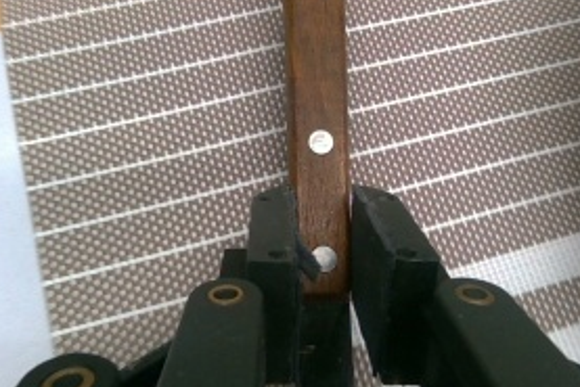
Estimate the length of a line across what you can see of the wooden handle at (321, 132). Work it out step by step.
Physical size ≈ 1.2 cm
Edges: (290, 134), (347, 132)
Size in pixels = √((347 − 290)² + (134 − 132)²) = 57 px
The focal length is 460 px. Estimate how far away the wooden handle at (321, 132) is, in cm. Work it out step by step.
Distance from the camera = focal length × physical size ÷ size in pixels = 460 × 1.2 ÷ 57 = 9.7 cm
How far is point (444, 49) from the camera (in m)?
0.138
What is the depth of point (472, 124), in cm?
13.3
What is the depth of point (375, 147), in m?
0.129
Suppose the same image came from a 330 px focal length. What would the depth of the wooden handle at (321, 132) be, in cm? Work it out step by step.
Distance from the camera = focal length × physical size ÷ size in pixels = 330 × 1.2 ÷ 57 = 6.9 cm
